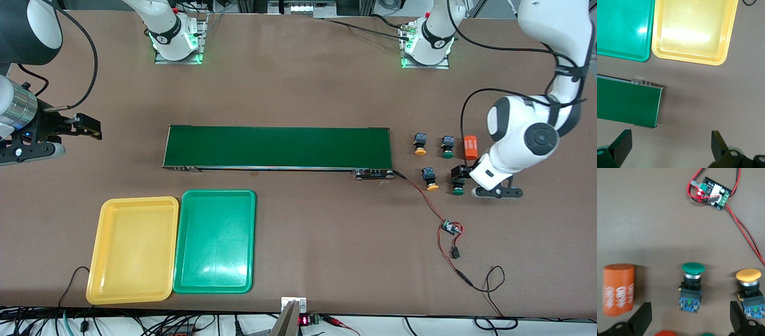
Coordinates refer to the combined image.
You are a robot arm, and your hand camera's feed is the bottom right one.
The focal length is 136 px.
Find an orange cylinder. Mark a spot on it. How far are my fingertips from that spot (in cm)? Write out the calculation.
Where the fingertips would meet: at (691, 304), depth ≈ 16.4 cm
Orange cylinder: at (618, 289), depth ≈ 22.0 cm
Forward = object depth - fingertip depth = 22.0 - 16.4 = 5.6 cm
Right of the fingertips ≈ -12.3 cm
Down from the fingertips ≈ -0.3 cm
Distance = sqrt(forward^2 + right^2 + down^2) = sqrt(5.6^2 + (-12.3)^2 + (-0.3)^2) = 13.5 cm
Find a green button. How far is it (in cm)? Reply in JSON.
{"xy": [691, 288], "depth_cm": 22.2}
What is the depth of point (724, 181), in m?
0.220
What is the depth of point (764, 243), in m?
0.229
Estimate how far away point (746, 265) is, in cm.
23.6
